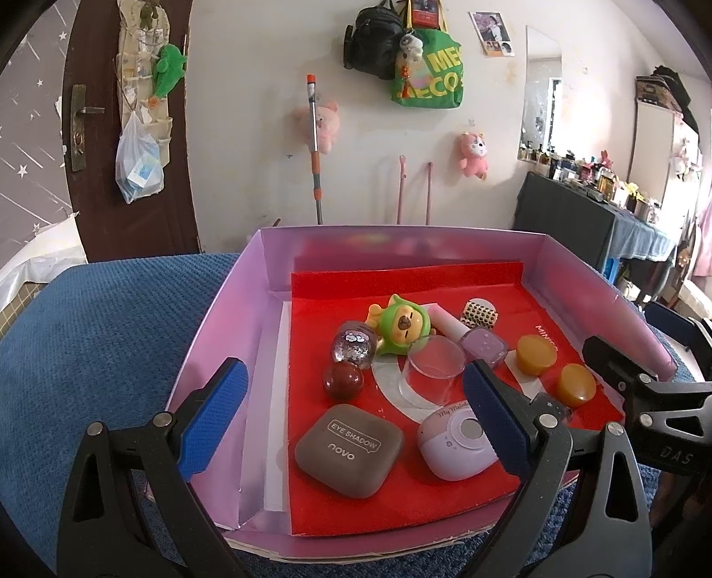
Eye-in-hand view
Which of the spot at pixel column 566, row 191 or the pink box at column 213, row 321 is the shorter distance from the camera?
pink box at column 213, row 321
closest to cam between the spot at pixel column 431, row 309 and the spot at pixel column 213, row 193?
spot at pixel column 431, row 309
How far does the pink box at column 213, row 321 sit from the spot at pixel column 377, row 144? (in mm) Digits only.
1242
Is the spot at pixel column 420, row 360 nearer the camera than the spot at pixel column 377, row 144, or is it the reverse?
spot at pixel column 420, row 360
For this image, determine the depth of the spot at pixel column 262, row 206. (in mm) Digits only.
1278
